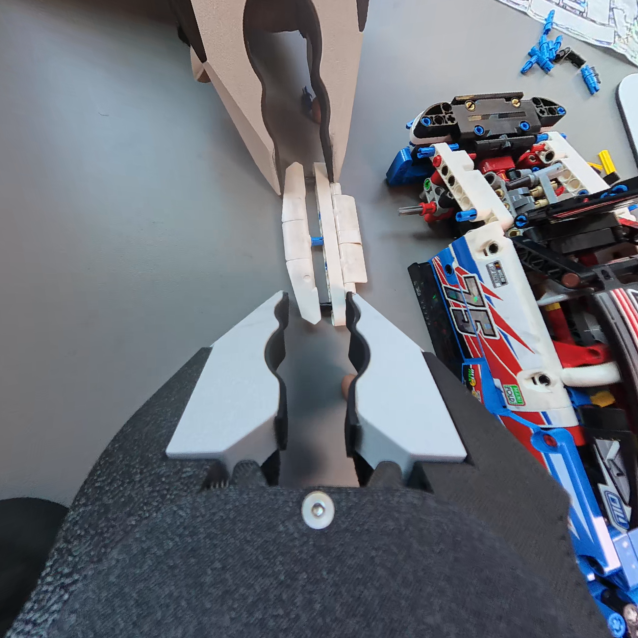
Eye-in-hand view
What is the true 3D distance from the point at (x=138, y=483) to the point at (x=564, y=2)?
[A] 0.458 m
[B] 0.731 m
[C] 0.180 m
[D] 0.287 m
A

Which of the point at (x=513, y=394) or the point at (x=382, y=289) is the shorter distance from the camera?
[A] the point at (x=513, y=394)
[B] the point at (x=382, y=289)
A

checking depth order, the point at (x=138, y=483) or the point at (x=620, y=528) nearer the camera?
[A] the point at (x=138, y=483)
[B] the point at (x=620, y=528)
A

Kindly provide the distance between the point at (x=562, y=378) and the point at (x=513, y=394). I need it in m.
0.020 m.

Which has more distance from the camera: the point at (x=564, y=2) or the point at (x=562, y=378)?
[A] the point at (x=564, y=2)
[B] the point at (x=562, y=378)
A

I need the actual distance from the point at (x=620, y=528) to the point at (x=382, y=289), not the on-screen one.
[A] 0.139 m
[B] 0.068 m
A

